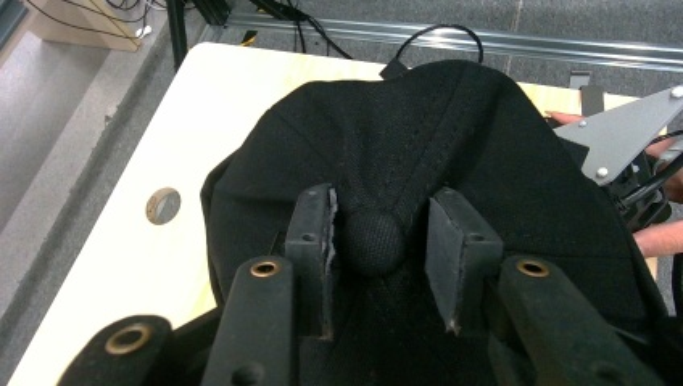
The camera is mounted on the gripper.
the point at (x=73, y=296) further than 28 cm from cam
Yes
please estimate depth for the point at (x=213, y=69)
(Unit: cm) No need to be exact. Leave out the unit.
50
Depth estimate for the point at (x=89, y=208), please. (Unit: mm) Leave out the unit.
1255
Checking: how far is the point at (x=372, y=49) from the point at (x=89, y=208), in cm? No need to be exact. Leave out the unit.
117
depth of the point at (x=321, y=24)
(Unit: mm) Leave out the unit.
1309
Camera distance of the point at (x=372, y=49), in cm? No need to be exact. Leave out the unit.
123
